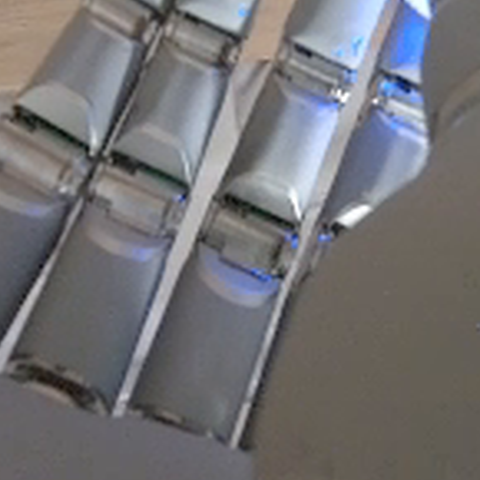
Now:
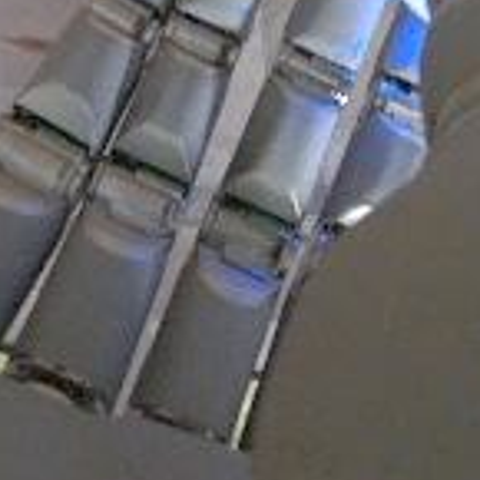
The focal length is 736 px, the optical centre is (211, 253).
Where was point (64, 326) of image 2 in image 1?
moved
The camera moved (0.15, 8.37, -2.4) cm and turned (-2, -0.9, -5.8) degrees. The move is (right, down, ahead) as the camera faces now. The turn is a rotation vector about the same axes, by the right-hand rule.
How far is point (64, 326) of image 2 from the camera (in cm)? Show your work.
In image 1: it moved, so can't triangulate
Depth ≈ 10.0 cm
